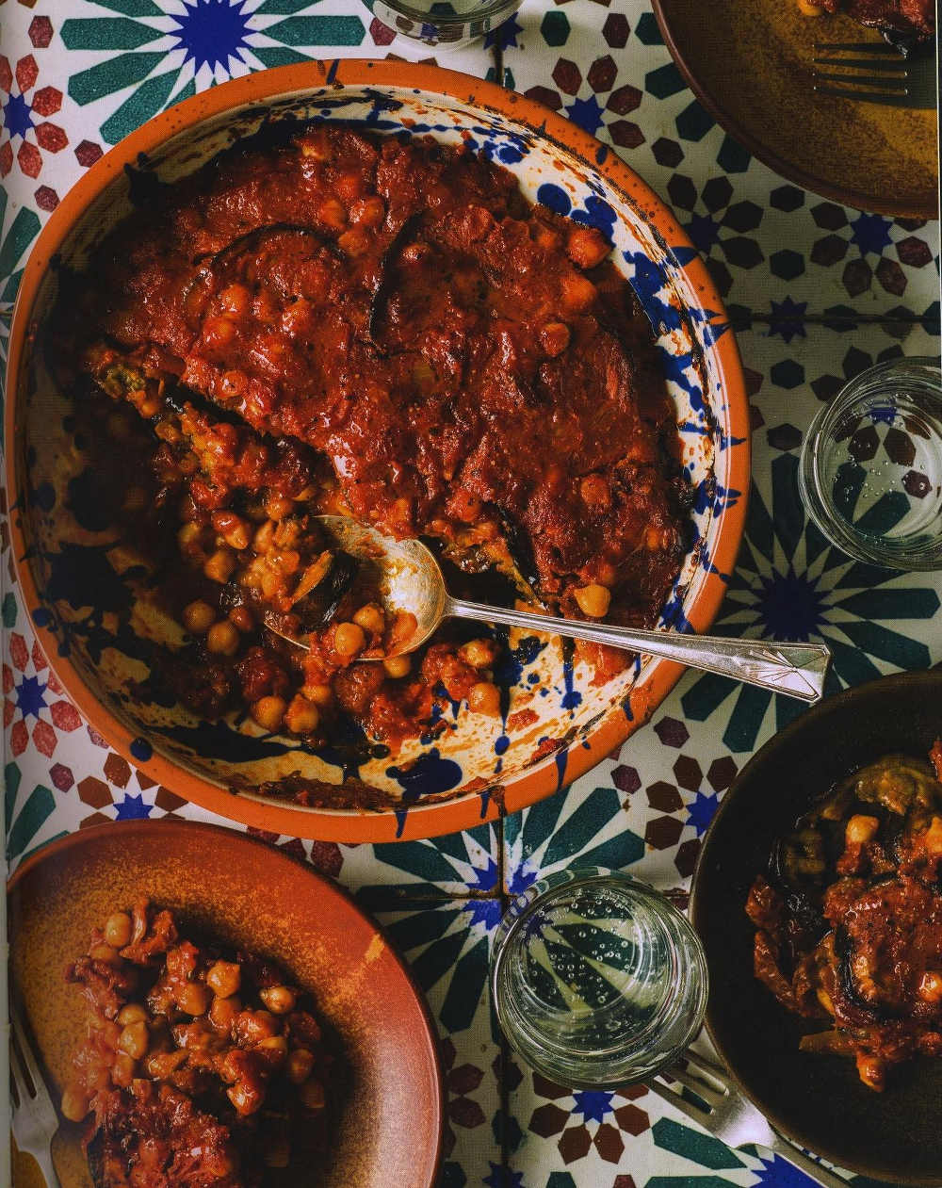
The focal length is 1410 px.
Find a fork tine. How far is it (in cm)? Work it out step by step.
Location: (865, 95)
Endpoints: (814, 89), (908, 101)
Size in pixels = sqrt((908 - 814)**2 + (101 - 89)**2) = 95 px
Actual size ~ 3.3 cm
Depth = focal length * actual size / size in pixels = 1410 * 3.3 / 95 = 49.0 cm
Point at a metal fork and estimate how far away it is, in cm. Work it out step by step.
Location: (877, 76)
Endpoints: (814, 62), (933, 86)
Size in pixels = sqrt((933 - 814)**2 + (86 - 62)**2) = 121 px
Actual size ~ 4.3 cm
Depth = focal length * actual size / size in pixels = 1410 * 4.3 / 121 = 50.1 cm
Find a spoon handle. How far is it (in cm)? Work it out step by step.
Location: (683, 647)
Endpoints: (445, 609), (826, 673)
Size in pixels = sqrt((826 - 445)**2 + (673 - 609)**2) = 386 px
Actual size ~ 13.0 cm
Depth = focal length * actual size / size in pixels = 1410 * 13.0 / 386 = 47.5 cm
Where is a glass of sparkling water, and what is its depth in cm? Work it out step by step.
Location: (597, 979)
Endpoints: (527, 891), (667, 1065)
Size in pixels = sqrt((667 - 527)**2 + (1065 - 891)**2) = 223 px
Actual size ~ 8.0 cm
Depth = focal length * actual size / size in pixels = 1410 * 8.0 / 223 = 50.6 cm
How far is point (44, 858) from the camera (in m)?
0.493
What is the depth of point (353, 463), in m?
0.483
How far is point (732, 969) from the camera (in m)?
0.502
